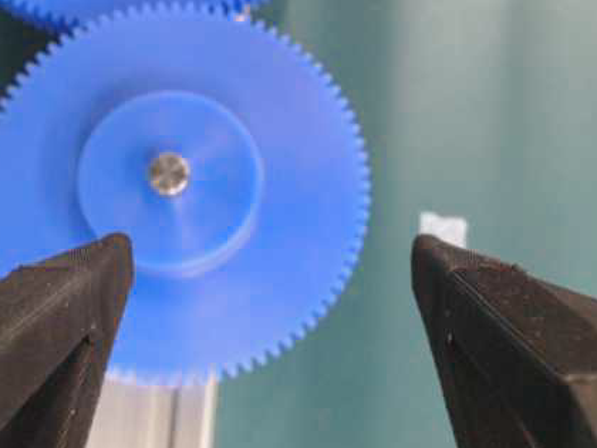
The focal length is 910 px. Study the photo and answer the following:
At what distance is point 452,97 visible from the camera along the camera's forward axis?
362mm

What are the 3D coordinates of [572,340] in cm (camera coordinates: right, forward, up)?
(3.2, 10.7, -1.4)

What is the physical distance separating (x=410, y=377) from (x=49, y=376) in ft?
0.74

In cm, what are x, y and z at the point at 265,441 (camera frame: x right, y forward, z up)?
(-1.2, 32.2, -7.7)

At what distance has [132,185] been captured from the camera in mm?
271

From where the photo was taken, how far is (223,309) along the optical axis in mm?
274

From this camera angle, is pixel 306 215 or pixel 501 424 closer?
pixel 501 424

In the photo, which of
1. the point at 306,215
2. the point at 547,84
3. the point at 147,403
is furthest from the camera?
the point at 547,84

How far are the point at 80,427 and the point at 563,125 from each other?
0.27 meters

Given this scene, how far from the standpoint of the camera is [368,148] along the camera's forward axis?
355 millimetres

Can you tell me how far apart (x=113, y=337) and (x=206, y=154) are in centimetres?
12.8

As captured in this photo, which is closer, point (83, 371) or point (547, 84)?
point (83, 371)

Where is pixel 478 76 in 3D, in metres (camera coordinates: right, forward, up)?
(0.073, 0.365, 0.060)

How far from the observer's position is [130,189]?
0.27 meters

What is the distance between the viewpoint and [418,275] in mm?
162

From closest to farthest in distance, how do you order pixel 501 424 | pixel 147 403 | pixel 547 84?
pixel 501 424, pixel 147 403, pixel 547 84

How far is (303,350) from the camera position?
0.33m

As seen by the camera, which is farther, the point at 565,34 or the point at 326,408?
the point at 565,34

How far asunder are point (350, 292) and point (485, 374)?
0.21 meters

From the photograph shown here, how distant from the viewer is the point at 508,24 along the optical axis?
1.222ft

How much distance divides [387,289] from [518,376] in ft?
0.74

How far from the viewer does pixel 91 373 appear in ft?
0.46

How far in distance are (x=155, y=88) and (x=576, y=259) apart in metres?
0.17
